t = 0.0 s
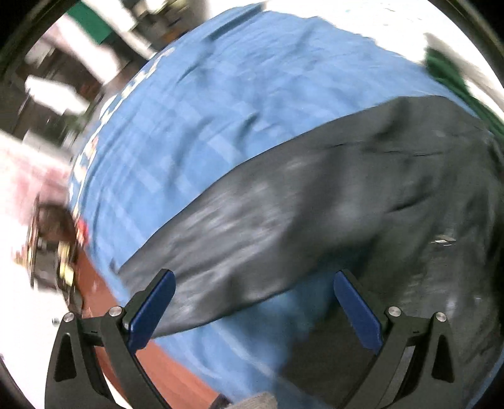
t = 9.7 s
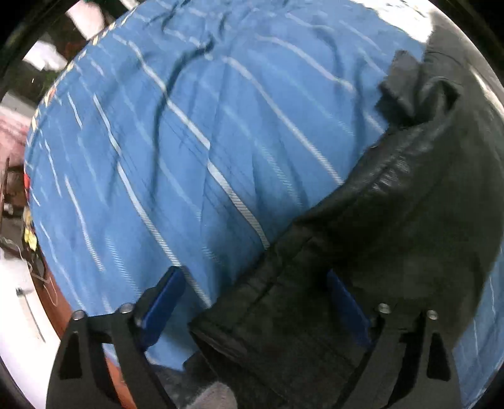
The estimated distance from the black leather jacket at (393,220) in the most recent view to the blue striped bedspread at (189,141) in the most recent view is 14.4 cm.
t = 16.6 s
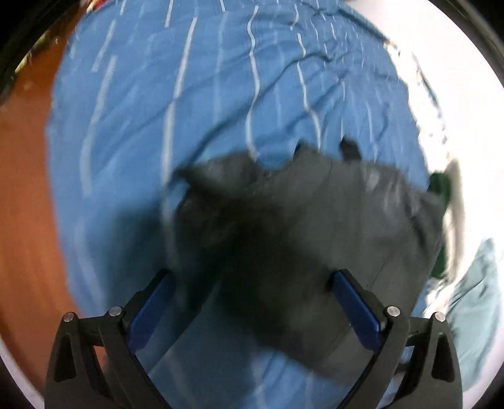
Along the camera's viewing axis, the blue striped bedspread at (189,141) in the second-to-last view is 12.1 cm out.
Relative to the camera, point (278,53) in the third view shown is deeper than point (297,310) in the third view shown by 4.2 cm.
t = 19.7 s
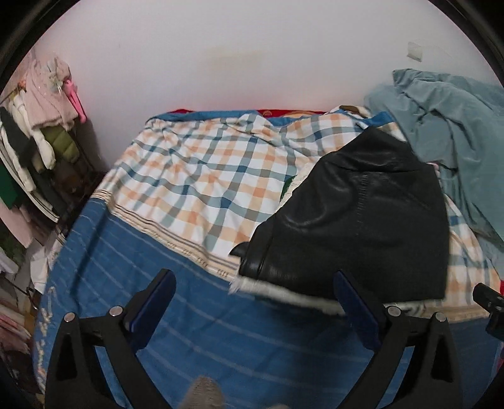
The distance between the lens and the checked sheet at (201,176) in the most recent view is 54.9 cm.
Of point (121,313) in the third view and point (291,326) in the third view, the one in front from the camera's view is point (121,313) in the third view.
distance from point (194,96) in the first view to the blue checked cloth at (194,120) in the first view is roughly 6.3 cm
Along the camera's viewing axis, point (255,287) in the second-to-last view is 12.0 cm out.
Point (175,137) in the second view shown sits 12.2 cm from the camera.
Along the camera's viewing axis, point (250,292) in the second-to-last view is 12.0 cm out.
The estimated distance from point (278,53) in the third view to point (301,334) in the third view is 27.3 cm.
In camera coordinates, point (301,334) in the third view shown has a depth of 11.8 cm.
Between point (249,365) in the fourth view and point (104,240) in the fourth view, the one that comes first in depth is point (249,365) in the fourth view.
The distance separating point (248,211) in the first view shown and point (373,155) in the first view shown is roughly 14.6 cm.
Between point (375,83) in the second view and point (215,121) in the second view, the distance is 14.9 cm.
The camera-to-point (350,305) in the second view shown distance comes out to 7.2 cm.
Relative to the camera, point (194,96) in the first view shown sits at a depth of 26.3 cm.
